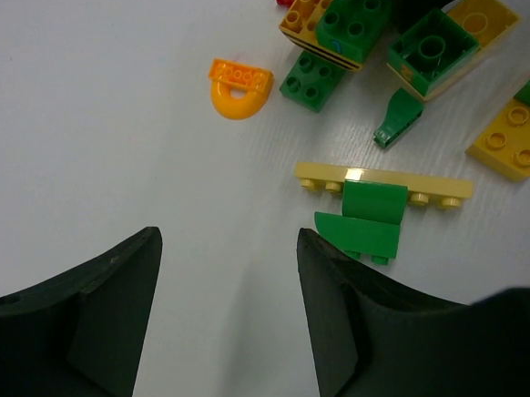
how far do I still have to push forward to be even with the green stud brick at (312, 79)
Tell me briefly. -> About 0.134 metres along the axis.
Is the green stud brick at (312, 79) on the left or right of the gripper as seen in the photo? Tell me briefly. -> Going by the photo, right.
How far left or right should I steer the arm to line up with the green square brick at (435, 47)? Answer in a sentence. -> It's 0.112 metres right.
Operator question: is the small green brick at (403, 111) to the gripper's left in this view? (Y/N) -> N
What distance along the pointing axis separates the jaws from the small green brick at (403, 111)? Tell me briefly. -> 0.094 metres forward.
